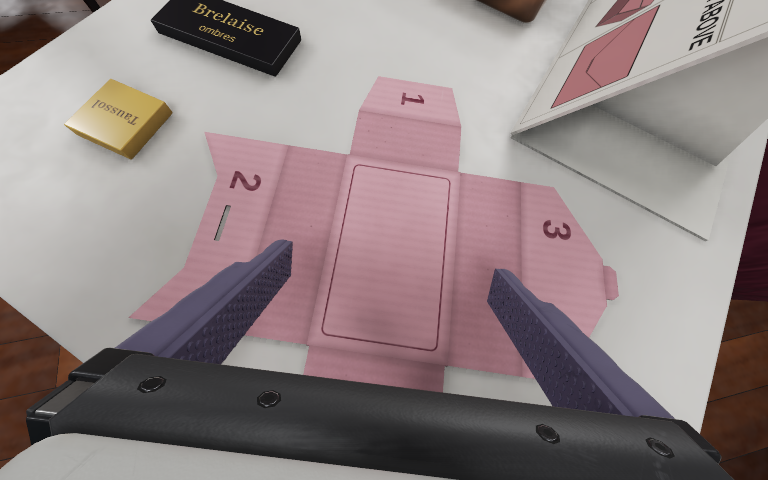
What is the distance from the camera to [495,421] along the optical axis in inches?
2.70

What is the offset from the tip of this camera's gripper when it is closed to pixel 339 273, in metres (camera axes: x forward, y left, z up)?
(0.040, 0.039, -0.005)

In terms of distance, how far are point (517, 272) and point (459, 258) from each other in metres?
0.048

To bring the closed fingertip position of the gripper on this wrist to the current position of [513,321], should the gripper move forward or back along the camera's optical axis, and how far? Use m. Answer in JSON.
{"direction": "back", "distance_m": 0.039}

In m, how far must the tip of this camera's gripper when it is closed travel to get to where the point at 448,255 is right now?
0.070

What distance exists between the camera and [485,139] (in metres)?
0.302

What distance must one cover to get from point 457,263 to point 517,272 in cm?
4.9

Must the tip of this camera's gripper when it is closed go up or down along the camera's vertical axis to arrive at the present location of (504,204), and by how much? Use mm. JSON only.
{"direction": "up", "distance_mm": 51}

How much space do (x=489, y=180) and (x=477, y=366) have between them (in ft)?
0.511

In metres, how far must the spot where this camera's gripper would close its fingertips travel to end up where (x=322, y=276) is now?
0.066

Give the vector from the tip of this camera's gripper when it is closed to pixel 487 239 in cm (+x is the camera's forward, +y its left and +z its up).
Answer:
(5.8, -8.1, 2.1)

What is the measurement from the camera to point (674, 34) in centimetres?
21.5

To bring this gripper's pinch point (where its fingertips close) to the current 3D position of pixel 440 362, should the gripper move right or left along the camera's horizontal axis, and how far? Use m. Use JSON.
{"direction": "right", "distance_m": 0.036}

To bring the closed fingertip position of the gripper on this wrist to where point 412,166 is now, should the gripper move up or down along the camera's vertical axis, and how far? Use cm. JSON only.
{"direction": "up", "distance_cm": 8.6}

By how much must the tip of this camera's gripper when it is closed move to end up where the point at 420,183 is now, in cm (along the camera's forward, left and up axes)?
(7.2, -2.7, 7.0)

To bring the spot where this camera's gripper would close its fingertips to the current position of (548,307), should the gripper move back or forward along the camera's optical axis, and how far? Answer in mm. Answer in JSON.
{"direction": "back", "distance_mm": 52}

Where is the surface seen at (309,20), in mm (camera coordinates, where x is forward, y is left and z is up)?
(339, 79, 232)

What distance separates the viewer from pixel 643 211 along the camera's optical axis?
287 millimetres

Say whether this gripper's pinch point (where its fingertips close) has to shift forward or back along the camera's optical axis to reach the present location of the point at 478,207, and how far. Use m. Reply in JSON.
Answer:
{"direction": "forward", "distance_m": 0.068}

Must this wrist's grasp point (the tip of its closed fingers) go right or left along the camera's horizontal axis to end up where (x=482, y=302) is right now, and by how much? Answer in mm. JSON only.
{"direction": "right", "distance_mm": 71}
